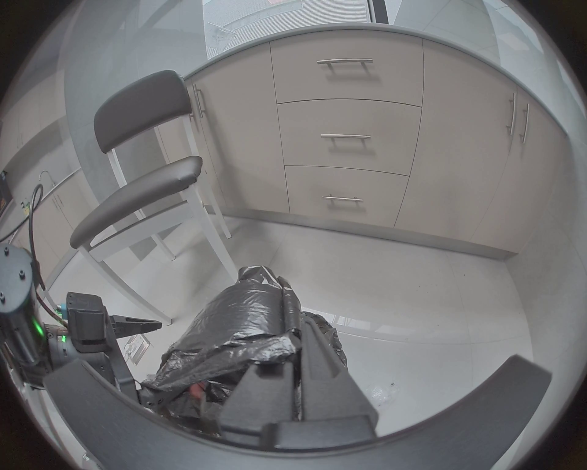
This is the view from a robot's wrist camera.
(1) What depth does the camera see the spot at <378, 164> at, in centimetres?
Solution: Close to 46 cm.
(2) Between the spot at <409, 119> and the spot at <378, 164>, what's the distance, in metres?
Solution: Somewhere around 0.17 m.
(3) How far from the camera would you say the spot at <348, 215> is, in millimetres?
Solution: About 624 mm.
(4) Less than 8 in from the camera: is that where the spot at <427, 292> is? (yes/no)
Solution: no
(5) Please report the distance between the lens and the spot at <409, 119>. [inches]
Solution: Around 13 in.
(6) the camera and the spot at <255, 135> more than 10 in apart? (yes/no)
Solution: yes
